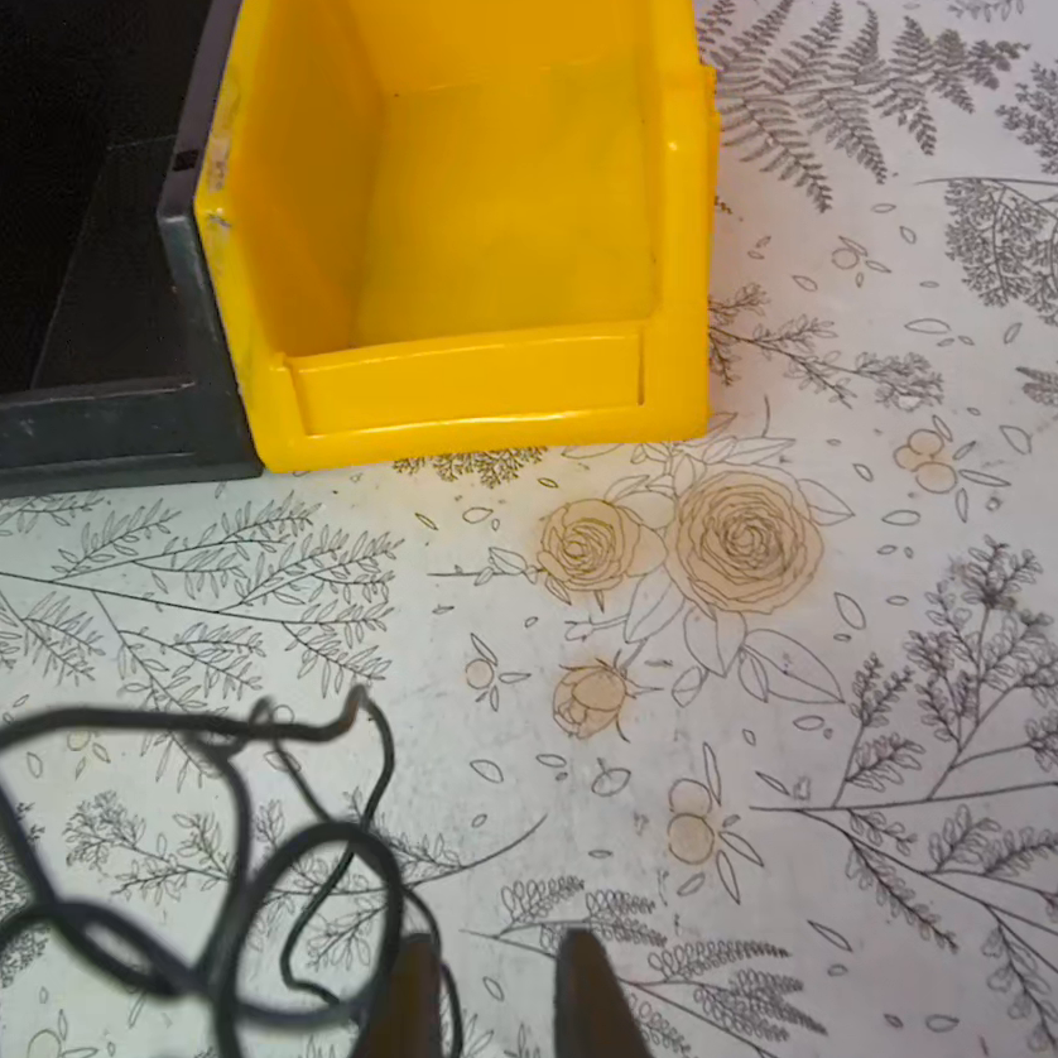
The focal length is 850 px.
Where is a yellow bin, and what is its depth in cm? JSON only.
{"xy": [455, 179], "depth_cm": 30.3}
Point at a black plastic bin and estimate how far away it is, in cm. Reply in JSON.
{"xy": [0, 274], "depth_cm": 29.1}
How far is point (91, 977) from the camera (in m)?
0.211
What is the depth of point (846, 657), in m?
0.205
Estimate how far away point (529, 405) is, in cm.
21.5
